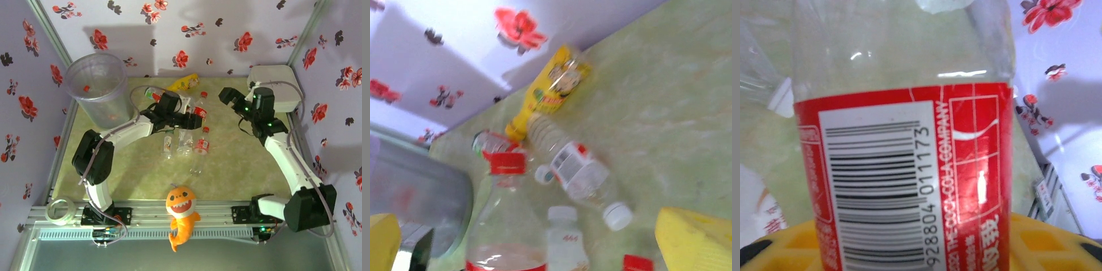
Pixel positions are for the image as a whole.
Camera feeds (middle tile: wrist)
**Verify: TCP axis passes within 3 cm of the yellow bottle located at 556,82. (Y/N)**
N

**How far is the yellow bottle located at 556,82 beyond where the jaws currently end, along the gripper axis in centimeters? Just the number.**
35.5

